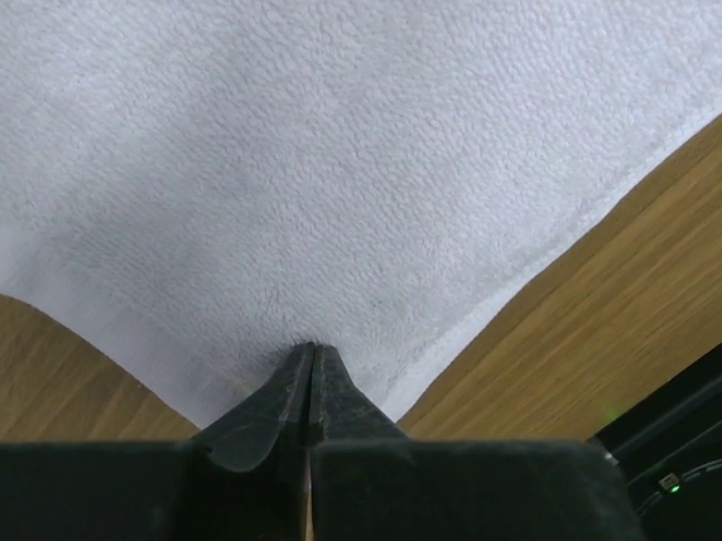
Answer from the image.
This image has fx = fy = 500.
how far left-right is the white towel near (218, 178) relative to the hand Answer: 0.8 in left.
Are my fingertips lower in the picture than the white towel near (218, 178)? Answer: Yes.
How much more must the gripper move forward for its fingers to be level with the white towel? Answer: About 0.5 in.
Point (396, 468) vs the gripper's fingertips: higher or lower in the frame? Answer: Lower.
